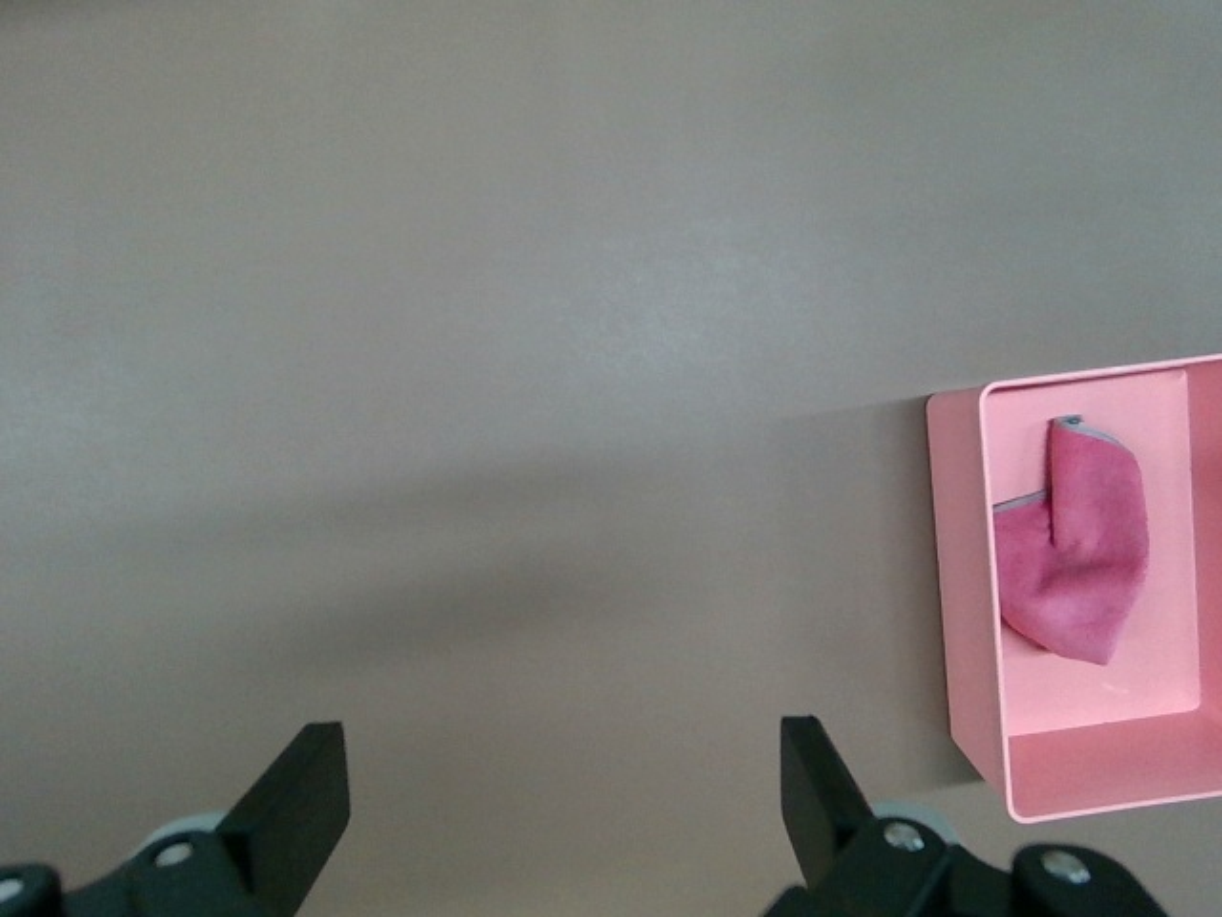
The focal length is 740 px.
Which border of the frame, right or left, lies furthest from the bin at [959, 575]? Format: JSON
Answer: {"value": "left"}
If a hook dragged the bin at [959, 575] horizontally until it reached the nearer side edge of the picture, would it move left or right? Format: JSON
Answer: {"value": "right"}
